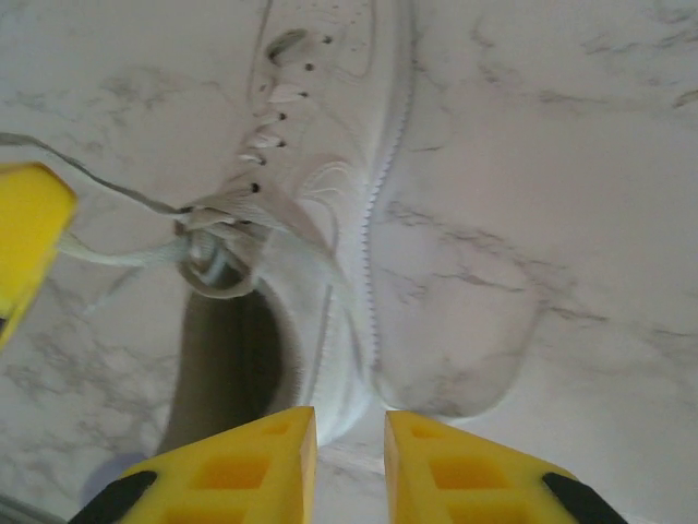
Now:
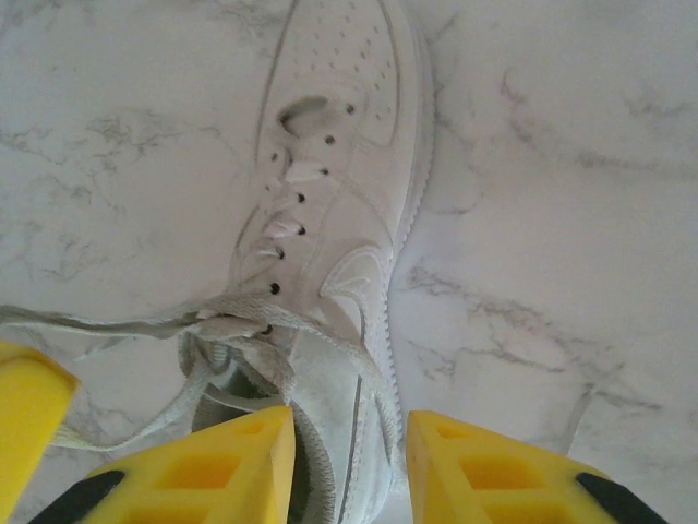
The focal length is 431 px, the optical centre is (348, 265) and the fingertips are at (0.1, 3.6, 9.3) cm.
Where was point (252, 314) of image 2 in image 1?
[233, 210]
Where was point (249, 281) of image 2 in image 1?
[232, 180]
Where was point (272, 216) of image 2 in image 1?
[255, 130]
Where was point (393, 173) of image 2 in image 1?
[367, 101]
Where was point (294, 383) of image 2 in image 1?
[267, 265]
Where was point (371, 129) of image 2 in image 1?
[347, 60]
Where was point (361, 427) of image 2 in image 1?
[331, 322]
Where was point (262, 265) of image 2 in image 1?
[245, 168]
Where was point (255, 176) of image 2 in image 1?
[247, 112]
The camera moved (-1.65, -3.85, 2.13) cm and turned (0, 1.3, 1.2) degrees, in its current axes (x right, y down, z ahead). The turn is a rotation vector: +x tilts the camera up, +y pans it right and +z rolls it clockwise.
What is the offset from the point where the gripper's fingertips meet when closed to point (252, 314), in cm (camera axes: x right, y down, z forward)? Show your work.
Match in image 1: (233, 210)
Lens distortion: small
Corrected for the turn = (233, 210) rotated by (0, -1.3, -1.2) degrees = (221, 212)
Shift in y = 212 − 314 = -102 px
Pixels from centre = 212 − 265 = -53 px
Depth = (focal length × move down − pixels from centre × move ahead) / shift = (431 × (-3.85) − (-53) × 2.13) / (-102) = (-1659.35 − (-112.89)) / (-102) = -1546.46 / (-102) = 15.2 cm
Right of the camera = (x − centre x) × depth / focal length = (252 − 348) × 15.2 / 431 = -3.4 cm
Down from the camera = (y − centre y) × depth / focal length = (314 − 265) × 15.2 / 431 = 1.7 cm
From the fingertips = (right, down, depth) − fingertips = (-3.4, 1.7, 15.2) − (0.1, 3.6, 9.3) = (-3.5, -1.9, 5.9) cm
Between the fingers? no
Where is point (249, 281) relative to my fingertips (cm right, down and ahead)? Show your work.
Match in image 1: (232, 180)
Lens distortion: small
Corrected for the turn = (232, 180) rotated by (0, -1.3, -1.2) degrees = (220, 182)
Shift in y = 182 − 281 = -99 px
Pixels from centre = 182 − 265 = -83 px
Depth = (focal length × move down − pixels from centre × move ahead) / shift = (431 × (-3.85) − (-83) × 2.13) / (-99) = (-1659.35 − (-176.79)) / (-99) = -1482.56 / (-99) = 15.0 cm
Right of the camera = (x − centre x) × depth / focal length = (249 − 348) × 15.0 / 431 = -3.4 cm
Down from the camera = (y − centre y) × depth / focal length = (281 − 265) × 15.0 / 431 = 0.6 cm
From the fingertips = (right, down, depth) − fingertips = (-3.4, 0.6, 15.0) − (0.1, 3.6, 9.3) = (-3.5, -3.0, 5.7) cm
Between the fingers? no
